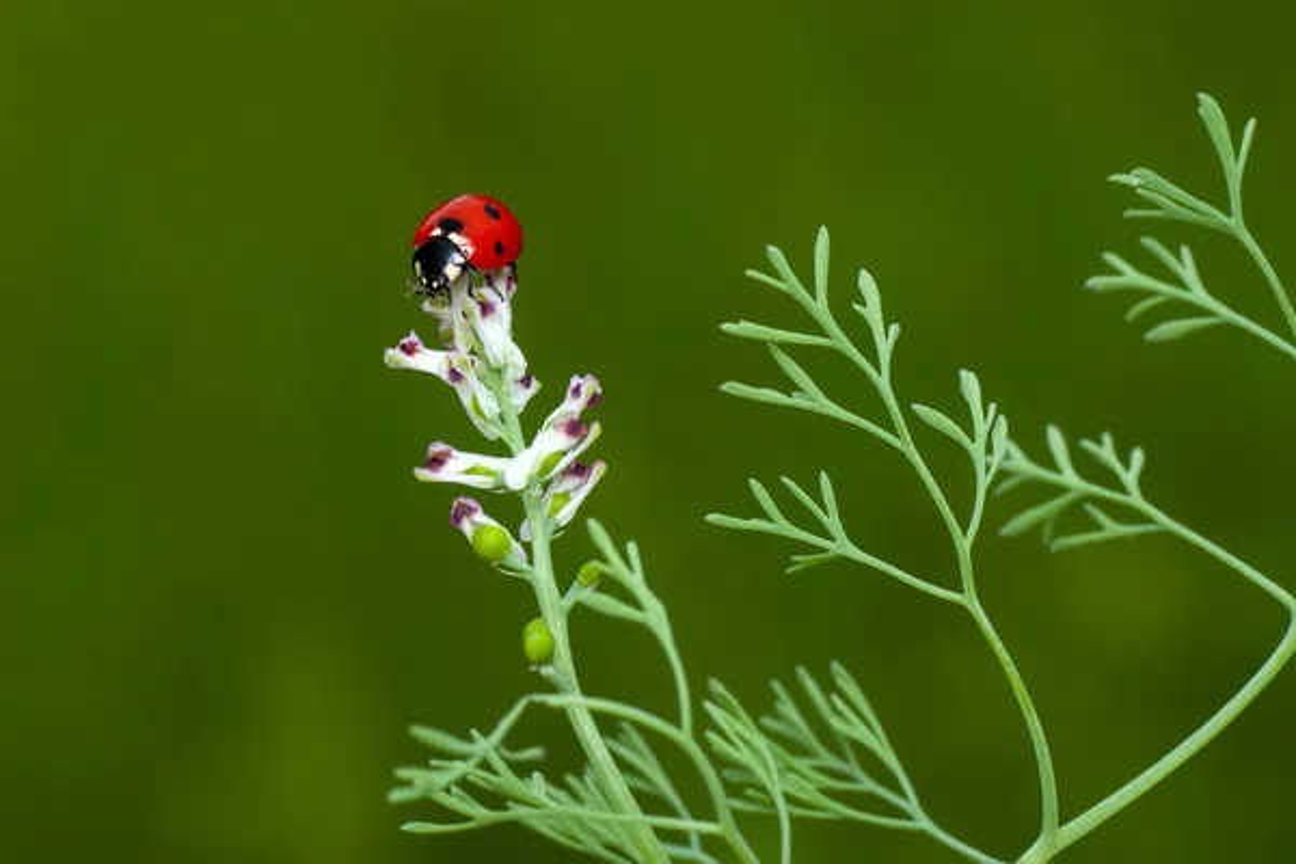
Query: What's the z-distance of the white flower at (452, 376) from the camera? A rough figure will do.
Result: Roughly 14 cm.
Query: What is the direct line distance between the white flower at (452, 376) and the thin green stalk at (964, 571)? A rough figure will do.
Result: Roughly 3 cm.
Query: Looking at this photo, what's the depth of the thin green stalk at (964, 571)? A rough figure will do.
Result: Roughly 15 cm.
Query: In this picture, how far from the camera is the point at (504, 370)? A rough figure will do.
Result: Roughly 14 cm.
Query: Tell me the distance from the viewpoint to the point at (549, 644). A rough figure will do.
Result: Roughly 13 cm.
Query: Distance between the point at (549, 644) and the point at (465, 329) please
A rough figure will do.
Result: Roughly 2 cm.
